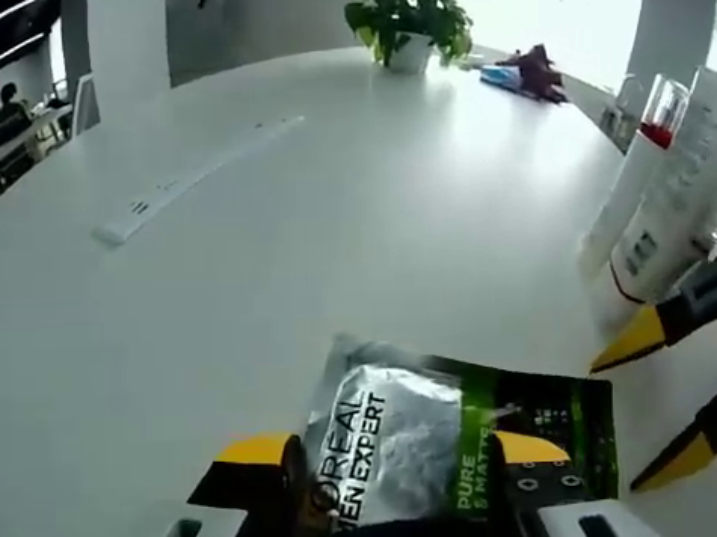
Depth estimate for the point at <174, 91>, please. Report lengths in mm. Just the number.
647

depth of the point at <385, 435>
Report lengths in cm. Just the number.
11.4

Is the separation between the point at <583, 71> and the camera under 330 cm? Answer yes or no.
Yes

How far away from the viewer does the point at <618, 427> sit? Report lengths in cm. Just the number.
11.6

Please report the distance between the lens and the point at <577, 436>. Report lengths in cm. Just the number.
10.9

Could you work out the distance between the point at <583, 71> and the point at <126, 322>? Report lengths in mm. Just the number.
2693

